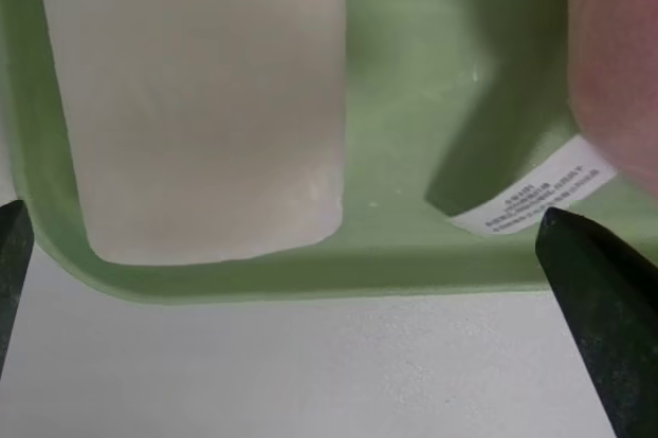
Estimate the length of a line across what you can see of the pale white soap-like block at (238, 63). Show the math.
Physical size ~ 5.9 cm
Opposite edges: (55, 63), (345, 63)
Apparent size = 345 - 55 = 290 px
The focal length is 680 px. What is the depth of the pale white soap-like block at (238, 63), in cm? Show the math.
Depth = focal length * physical size / apparent size = 680 * 5.9 / 290 = 13.8 cm
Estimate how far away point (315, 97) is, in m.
0.144
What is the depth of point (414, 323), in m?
0.206
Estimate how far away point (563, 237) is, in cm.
11.4
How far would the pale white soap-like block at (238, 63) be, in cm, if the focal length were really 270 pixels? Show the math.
Depth = focal length * physical size / apparent size = 270 * 5.9 / 290 = 5.5 cm
